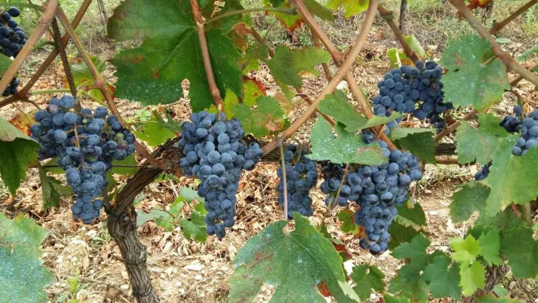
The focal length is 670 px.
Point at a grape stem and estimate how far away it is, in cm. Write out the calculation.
Pixel: (104, 86)
Endpoints: (59, 7), (160, 168)
Apparent size = √((160 − 59)² + (168 − 7)²) = 190 px
Physical size ≈ 27.6 cm
Distance = focal length × physical size / apparent size = 670 × 27.6 / 190 = 97.3 cm
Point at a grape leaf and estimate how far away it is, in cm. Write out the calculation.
Pixel: (349, 113)
Endpoints: (319, 102), (400, 116)
Apparent size = √((400 − 319)² + (116 − 102)²) = 82 px
Physical size ≈ 11.2 cm
Distance = focal length × physical size / apparent size = 670 × 11.2 / 82 = 91.5 cm
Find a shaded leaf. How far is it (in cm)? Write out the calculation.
Pixel: (342, 146)
Endpoints: (311, 137), (386, 160)
Apparent size = √((386 − 311)² + (160 − 137)²) = 78 px
Physical size ≈ 10.4 cm
Distance = focal length × physical size / apparent size = 670 × 10.4 / 78 = 89.3 cm
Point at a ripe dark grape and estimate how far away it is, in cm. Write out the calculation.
Pixel: (80, 150)
Endpoints: (61, 97), (98, 216)
Apparent size = √((98 − 61)² + (216 − 97)²) = 125 px
Physical size ≈ 17.3 cm
Distance = focal length × physical size / apparent size = 670 × 17.3 / 125 = 92.7 cm
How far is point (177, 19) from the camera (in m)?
1.04
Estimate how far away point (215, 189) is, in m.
0.92
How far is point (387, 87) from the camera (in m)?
1.04
